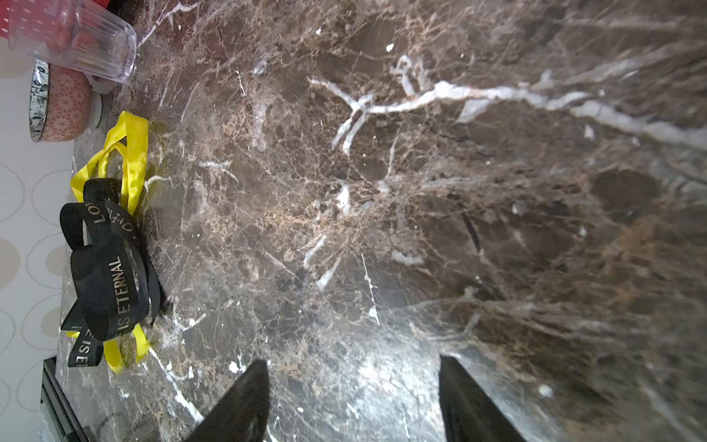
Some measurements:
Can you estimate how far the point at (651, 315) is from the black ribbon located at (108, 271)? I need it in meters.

0.422 m

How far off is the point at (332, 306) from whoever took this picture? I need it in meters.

0.155 m

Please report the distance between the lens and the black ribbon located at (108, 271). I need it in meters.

0.299 m

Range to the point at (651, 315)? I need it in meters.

0.087 m

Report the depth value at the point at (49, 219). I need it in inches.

19.8 in

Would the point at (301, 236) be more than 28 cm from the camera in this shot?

No

